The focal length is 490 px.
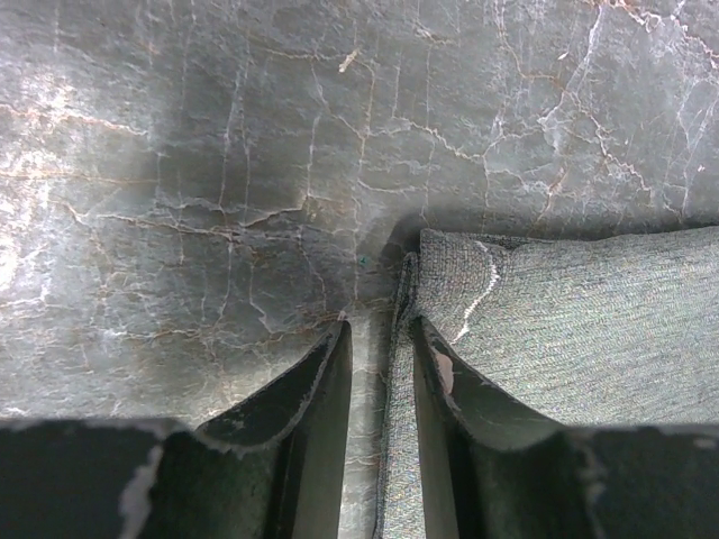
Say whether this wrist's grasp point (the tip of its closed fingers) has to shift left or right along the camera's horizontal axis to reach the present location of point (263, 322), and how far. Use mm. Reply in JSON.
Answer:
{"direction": "left", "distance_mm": 34}

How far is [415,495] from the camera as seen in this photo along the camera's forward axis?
0.184 m

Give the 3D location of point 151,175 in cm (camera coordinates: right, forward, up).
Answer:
(-5.0, 11.8, 2.2)

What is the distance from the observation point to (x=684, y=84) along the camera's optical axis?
17.0cm

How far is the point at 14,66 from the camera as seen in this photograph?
103mm

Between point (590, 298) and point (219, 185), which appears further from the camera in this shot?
point (590, 298)

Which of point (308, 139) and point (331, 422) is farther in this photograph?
point (308, 139)

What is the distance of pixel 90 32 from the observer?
4.14 inches

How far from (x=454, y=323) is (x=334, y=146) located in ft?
0.225

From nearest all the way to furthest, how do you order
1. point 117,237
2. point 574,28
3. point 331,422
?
point 331,422 → point 117,237 → point 574,28

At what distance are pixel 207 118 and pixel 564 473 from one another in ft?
0.366

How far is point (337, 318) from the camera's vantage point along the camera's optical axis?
150 millimetres

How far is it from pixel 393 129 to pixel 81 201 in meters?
0.080

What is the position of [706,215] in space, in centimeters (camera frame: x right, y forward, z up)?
(14.8, 19.8, 2.3)

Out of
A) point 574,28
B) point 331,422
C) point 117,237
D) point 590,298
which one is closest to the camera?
point 331,422

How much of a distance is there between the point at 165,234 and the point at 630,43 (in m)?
0.156

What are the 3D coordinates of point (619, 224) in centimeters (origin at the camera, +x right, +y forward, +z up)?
(10.0, 18.1, 1.7)

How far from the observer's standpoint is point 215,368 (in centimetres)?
14.1

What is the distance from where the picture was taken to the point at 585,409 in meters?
0.201

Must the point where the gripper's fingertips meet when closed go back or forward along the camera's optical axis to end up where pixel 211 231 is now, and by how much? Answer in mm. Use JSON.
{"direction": "back", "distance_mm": 21}

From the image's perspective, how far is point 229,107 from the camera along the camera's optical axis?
0.392 ft

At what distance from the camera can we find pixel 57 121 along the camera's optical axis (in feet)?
0.356

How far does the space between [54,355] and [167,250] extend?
3.8cm

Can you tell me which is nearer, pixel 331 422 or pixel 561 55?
pixel 331 422

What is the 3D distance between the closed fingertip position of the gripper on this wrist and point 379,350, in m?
0.013

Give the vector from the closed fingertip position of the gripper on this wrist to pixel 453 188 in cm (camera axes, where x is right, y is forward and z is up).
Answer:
(2.3, 0.0, 4.4)

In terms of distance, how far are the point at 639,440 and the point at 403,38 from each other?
122 millimetres
